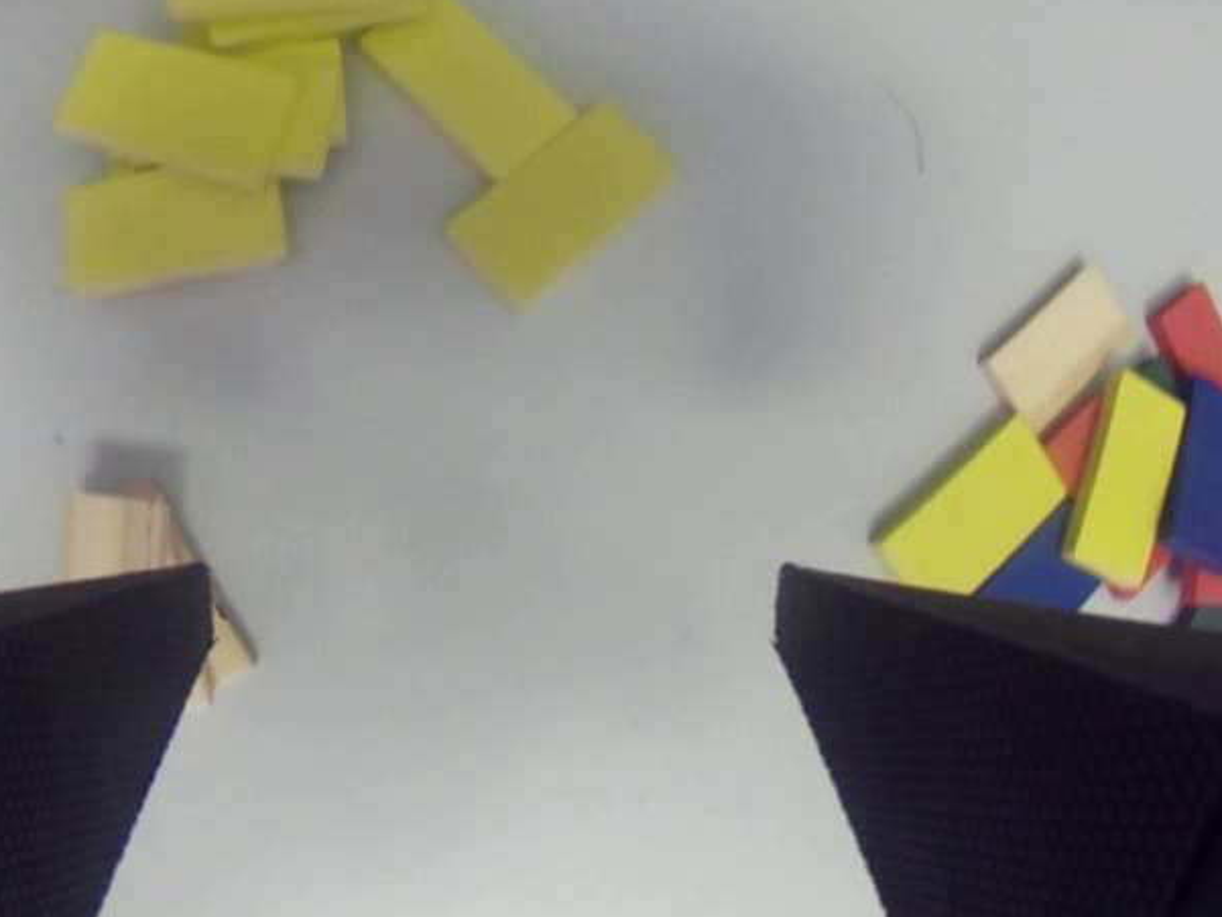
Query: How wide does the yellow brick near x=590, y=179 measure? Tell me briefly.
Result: 2.1 cm wide.
